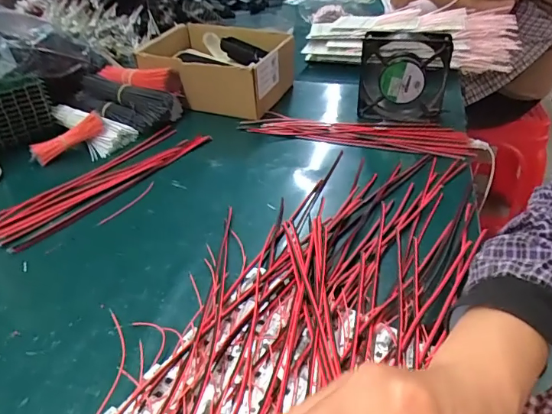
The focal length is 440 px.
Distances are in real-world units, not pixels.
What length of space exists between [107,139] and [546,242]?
21.34 inches

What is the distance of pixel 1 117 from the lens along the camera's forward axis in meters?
0.598

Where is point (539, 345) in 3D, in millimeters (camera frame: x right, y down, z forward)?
(155, 82, 258)

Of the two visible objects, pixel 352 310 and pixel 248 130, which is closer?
pixel 352 310

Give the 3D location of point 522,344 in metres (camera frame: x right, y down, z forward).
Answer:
(0.145, 0.081, 0.257)

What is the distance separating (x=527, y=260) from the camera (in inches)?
11.92

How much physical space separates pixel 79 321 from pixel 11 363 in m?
0.055

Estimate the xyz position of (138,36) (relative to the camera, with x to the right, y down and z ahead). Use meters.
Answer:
(-0.324, -0.404, 1.033)

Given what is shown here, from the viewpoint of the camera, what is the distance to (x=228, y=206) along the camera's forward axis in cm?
49.2

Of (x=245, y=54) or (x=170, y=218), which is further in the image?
(x=245, y=54)

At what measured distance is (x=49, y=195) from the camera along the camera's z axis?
51.8 cm

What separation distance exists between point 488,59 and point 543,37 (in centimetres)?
39.6

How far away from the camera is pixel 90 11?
38.86 inches

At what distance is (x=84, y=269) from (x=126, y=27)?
768 millimetres

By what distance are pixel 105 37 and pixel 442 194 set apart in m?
0.819

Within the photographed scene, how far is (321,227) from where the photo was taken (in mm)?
427

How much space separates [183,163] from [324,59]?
1.405 feet

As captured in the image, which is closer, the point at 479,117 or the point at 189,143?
the point at 189,143

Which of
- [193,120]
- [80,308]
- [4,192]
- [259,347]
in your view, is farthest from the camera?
[193,120]

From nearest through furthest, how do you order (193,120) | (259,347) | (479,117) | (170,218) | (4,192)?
(259,347)
(170,218)
(4,192)
(193,120)
(479,117)

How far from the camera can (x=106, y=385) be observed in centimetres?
32.0

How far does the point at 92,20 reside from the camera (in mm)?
981

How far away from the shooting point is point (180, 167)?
562mm
